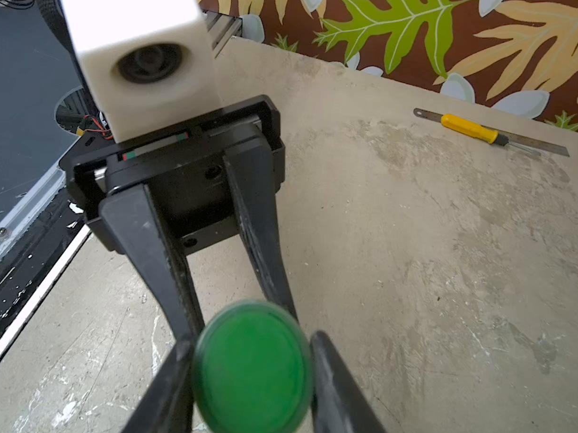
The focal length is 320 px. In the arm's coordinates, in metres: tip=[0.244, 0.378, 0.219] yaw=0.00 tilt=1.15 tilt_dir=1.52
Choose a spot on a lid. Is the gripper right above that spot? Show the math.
Lid: pixel (251, 376)
Spot straight below the gripper: (251, 351)
Error right in the image ≈ -0.001 m
Error up in the image ≈ -0.007 m
Image right, in the arm's axes = (cos(yaw), sin(yaw)) = (cos(0.00), sin(0.00)) = (1.000, 0.000)
Image up, in the arm's axes = (-sin(yaw), cos(yaw)) = (0.000, 1.000)
Move = error right × image right + error up × image up = -0.001 × (1.000, 0.000) + (-0.007) × (0.000, 1.000) = (-0.001, -0.007) m
Goal = tip + move = (0.244, 0.378) + (-0.001, -0.007) = (0.243, 0.371) m
Distance to move = √((-0.001)² + (-0.007)²) = 0.007 m
Lined up (within 0.02 m)? 0.007 < 0.02, so yes
